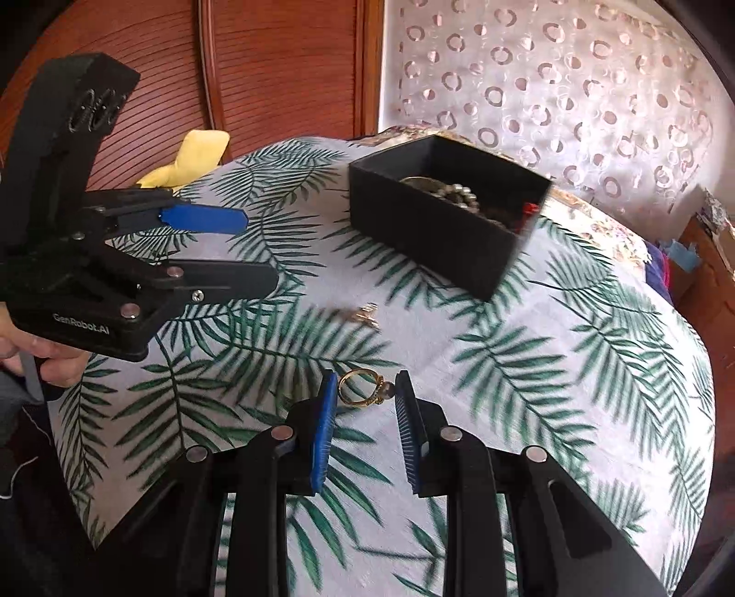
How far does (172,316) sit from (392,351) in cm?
11.2

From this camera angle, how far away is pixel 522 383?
0.459 feet

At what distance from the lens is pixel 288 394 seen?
0.138 m

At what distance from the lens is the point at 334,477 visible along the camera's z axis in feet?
0.367

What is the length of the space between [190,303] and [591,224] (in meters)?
1.245

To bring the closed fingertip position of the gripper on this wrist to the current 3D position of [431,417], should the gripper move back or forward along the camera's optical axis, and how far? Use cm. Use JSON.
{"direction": "back", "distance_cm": 4.1}

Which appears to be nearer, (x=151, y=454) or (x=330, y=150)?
(x=151, y=454)

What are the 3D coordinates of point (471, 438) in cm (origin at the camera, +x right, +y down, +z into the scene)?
(3.2, 3.8, 7.4)

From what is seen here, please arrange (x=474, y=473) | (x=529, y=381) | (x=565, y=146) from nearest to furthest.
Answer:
(x=474, y=473) → (x=529, y=381) → (x=565, y=146)

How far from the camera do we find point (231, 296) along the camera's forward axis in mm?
111

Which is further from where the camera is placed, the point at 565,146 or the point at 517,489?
the point at 565,146

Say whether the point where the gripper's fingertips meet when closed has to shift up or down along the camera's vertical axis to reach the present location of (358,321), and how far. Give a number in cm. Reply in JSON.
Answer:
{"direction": "up", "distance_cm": 3.0}

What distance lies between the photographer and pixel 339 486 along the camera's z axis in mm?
110

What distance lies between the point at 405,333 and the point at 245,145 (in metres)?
0.959

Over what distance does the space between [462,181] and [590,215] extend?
1071 millimetres

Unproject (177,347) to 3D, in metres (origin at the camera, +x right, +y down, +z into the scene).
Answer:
(-0.122, 0.024, 0.152)

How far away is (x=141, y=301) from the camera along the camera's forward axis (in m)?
0.074

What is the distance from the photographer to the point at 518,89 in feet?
3.920

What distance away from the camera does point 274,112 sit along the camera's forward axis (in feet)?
2.605

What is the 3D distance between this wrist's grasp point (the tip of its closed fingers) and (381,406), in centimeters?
1.4

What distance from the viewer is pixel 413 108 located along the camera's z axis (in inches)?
68.71

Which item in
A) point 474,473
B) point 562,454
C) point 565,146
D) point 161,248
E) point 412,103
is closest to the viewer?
point 474,473

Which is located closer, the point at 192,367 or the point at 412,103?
the point at 192,367

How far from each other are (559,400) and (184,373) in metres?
0.222

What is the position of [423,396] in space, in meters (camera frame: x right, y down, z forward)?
(0.029, 0.044, 0.138)

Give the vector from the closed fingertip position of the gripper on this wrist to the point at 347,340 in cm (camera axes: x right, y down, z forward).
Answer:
(-1.2, -2.0, 3.0)

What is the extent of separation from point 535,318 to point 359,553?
0.572 feet
